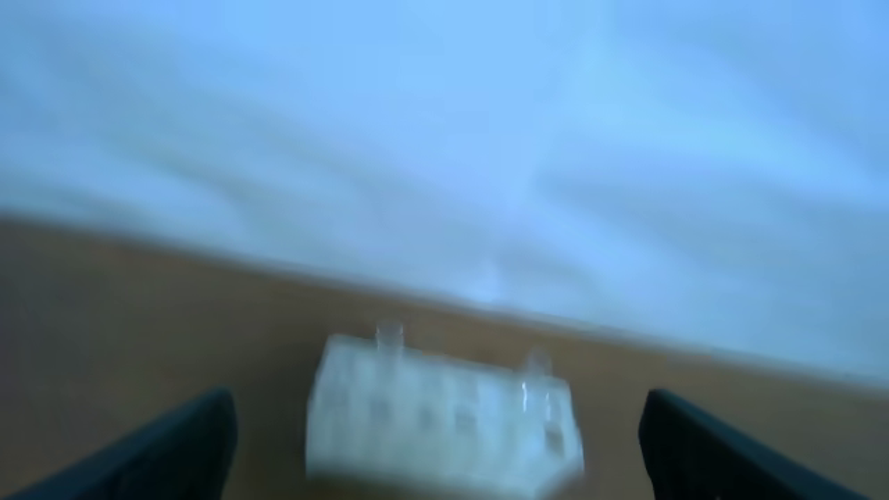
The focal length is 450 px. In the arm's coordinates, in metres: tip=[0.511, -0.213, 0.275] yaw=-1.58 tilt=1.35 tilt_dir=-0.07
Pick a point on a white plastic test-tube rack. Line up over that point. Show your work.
White plastic test-tube rack: at (443, 434)
Spot straight below the gripper: below the image
Error right in the image ≈ 0.045 m
Error up in the image ≈ 0.101 m
Image right, in the arm's axes = (cos(yaw), sin(yaw)) = (cos(-1.58), sin(-1.58)) = (-0.009, -1.000)
Image up, in the arm's axes = (-sin(yaw), cos(yaw)) = (1.000, -0.009)
Move = error right × image right + error up × image up = 0.045 × (-0.009, -1.000) + 0.101 × (1.000, -0.009) = (0.101, -0.046) m
New position = tip + move = (0.511, -0.213) + (0.101, -0.046) = (0.612, -0.259) m
Length of the move = √(0.101² + (-0.046)²) = 0.111 m
Already lined up (within 0.02 m)? 0.111 ≥ 0.02, so no
